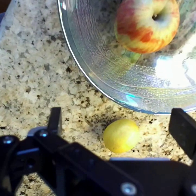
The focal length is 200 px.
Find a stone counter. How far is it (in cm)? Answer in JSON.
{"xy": [21, 81], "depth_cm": 34.4}
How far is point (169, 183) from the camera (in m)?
0.082
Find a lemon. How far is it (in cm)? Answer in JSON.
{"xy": [121, 135], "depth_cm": 34.9}
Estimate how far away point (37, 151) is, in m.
0.112
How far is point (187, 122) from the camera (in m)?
0.135
